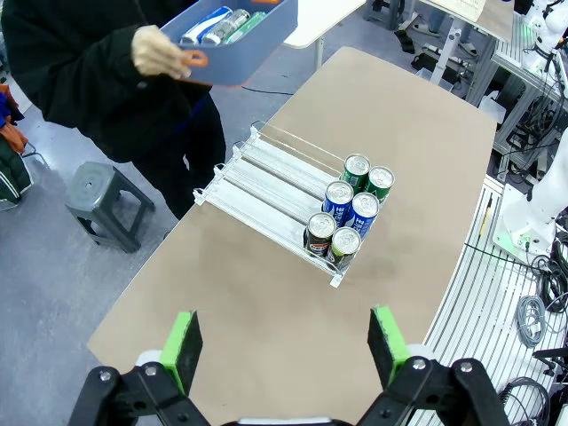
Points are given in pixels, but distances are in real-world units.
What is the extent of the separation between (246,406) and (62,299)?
59.73 inches

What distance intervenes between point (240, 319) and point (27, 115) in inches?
119.12

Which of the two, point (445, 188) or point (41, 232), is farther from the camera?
point (41, 232)

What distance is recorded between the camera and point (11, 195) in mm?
1506

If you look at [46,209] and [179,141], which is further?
[46,209]

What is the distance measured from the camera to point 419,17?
2.652 meters

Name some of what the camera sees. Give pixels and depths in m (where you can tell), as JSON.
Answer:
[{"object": "grey stool", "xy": [98, 190], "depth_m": 1.292}, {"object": "tub", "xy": [258, 49]}, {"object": "dispenser", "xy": [267, 190], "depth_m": 0.741}]

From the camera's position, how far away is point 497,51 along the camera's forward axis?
1281 mm

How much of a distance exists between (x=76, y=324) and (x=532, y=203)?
2.066m

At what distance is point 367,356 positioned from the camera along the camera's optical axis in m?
0.581

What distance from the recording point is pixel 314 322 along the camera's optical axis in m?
0.614

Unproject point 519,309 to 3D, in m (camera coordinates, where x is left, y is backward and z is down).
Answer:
(-0.677, -0.718, 0.273)

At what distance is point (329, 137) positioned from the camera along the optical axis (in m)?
0.814

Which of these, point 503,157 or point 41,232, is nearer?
point 41,232

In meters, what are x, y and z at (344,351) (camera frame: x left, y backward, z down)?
(-0.118, -0.587, 0.270)

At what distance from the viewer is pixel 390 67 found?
0.957m

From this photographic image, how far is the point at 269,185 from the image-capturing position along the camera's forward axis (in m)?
0.746

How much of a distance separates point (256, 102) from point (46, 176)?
64.25 inches
